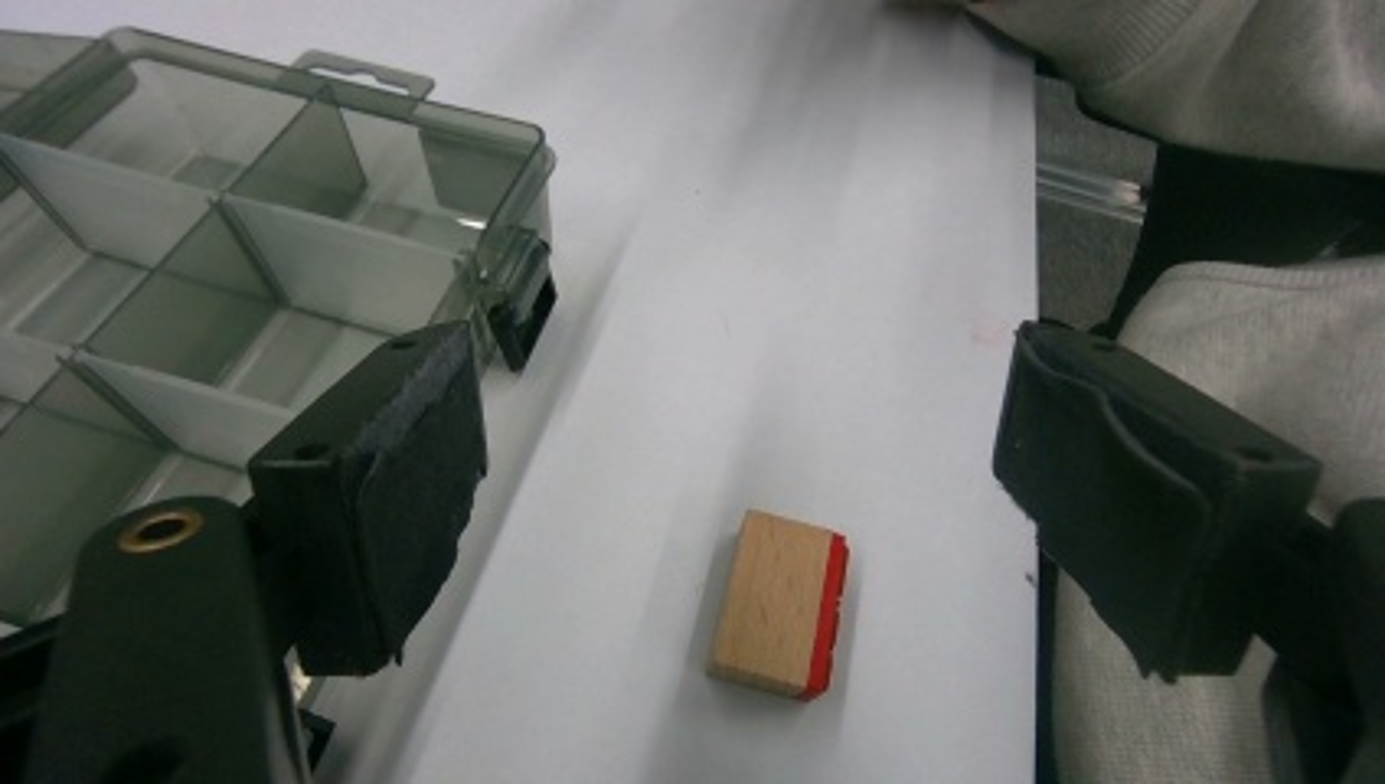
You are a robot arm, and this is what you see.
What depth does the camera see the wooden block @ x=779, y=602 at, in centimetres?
It's roughly 15.3 centimetres from the lens.

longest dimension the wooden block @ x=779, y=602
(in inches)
I make the wooden block @ x=779, y=602 about 1.4 inches.

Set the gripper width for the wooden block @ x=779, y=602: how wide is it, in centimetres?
The wooden block @ x=779, y=602: about 2.5 centimetres.

